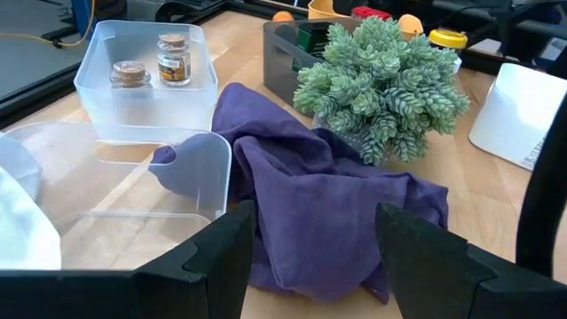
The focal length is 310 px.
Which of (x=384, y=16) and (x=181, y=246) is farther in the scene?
(x=384, y=16)

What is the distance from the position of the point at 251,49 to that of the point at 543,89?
1.521 ft

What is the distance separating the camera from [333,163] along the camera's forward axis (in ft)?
0.83

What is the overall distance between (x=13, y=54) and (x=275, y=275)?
2.89m

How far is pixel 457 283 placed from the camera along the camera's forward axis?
0.06m

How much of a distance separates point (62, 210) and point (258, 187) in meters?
0.18

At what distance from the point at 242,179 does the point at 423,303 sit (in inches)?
6.62

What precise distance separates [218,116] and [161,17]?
0.45 metres

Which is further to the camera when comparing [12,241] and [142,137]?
[142,137]

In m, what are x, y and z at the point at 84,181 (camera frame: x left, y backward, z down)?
(0.177, -0.273, 0.020)

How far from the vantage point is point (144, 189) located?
27.7 centimetres

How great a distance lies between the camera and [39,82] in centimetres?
34.9

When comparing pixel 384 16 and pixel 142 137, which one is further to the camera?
pixel 384 16

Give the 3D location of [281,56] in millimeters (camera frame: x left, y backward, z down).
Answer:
(3, -406, -135)

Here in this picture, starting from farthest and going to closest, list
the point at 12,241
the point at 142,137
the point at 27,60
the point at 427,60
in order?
the point at 27,60 → the point at 142,137 → the point at 427,60 → the point at 12,241

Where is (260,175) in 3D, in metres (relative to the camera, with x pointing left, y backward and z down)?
(0.014, -0.185, 0.010)

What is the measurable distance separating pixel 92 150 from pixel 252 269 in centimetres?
20.9

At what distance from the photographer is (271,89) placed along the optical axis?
45.5 centimetres

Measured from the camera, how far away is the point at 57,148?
0.977 ft

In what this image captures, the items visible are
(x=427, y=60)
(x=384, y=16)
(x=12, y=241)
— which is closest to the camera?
(x=12, y=241)

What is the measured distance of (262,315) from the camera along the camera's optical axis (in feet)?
0.68

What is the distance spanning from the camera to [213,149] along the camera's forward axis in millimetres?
223

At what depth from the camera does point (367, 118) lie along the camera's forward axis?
26.8 cm
